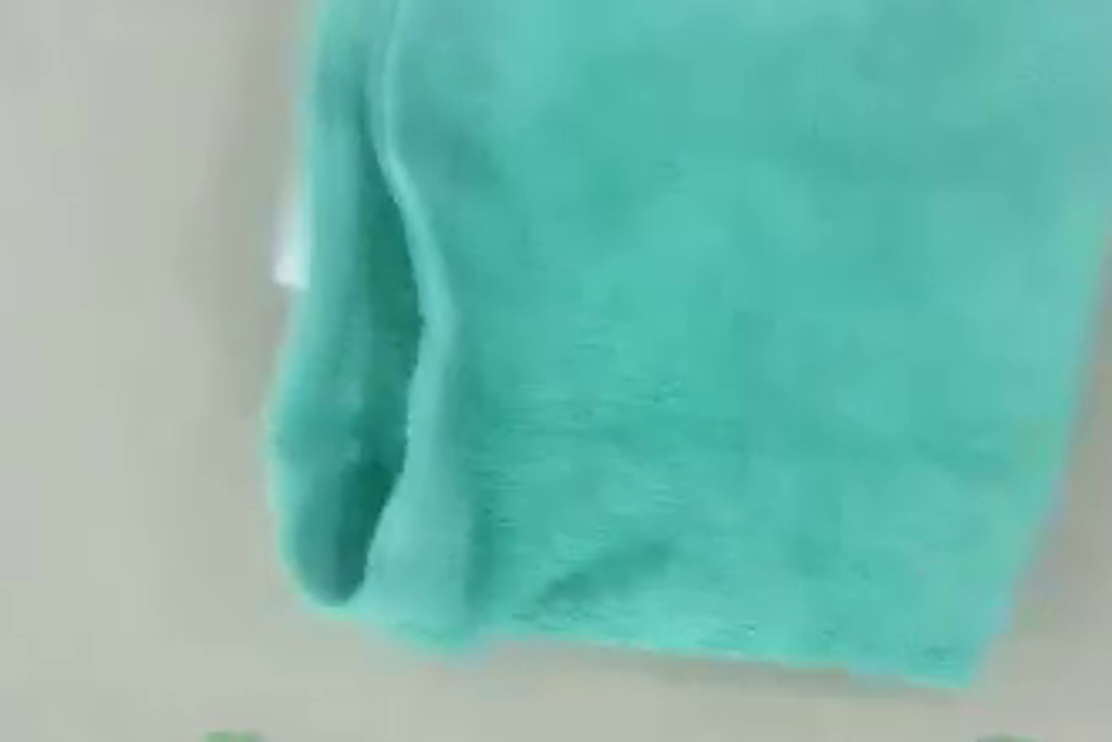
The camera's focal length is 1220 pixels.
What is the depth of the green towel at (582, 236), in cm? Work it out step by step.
True span ≈ 18.0 cm
Edge pixels: (286, 181), (1088, 331)
Apparent span = √((1088 − 286)² + (331 − 181)²) = 816 px
Depth = focal length × true span ÷ apparent span = 1220 × 18.0 ÷ 816 = 26.9 cm
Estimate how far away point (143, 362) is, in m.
0.294
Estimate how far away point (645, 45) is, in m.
0.249
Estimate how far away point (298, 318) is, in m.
0.264
